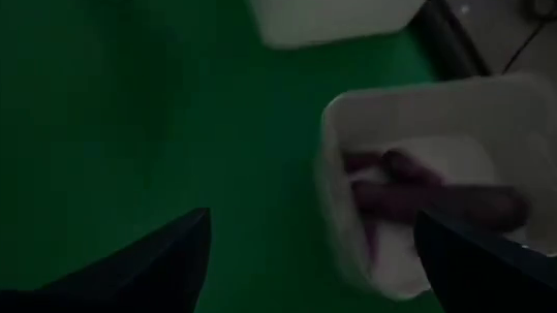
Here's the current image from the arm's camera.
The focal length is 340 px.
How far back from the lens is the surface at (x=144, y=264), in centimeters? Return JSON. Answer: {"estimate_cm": 6.7}
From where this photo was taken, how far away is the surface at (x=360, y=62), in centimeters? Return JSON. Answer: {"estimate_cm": 36.0}
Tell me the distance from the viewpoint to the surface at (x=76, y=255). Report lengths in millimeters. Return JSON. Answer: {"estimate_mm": 247}
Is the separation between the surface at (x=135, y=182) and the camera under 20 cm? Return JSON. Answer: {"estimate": false}
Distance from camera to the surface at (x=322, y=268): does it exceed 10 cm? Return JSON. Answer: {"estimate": true}
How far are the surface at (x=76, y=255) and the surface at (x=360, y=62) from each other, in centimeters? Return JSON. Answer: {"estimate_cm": 31.4}
